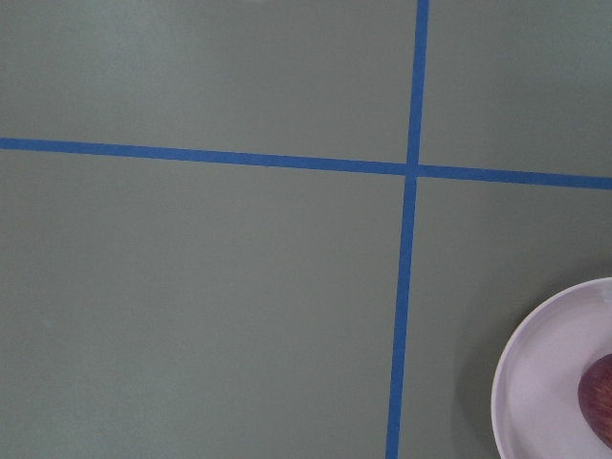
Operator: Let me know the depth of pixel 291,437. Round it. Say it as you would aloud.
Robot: thirty-seven centimetres
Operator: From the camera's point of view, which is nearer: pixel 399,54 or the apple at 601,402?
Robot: the apple at 601,402
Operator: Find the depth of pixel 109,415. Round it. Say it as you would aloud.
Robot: thirty-eight centimetres
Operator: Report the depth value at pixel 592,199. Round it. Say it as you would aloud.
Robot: thirty-six centimetres
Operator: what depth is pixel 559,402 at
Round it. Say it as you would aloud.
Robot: thirty-six centimetres
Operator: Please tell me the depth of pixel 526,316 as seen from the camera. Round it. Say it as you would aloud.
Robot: thirty-six centimetres
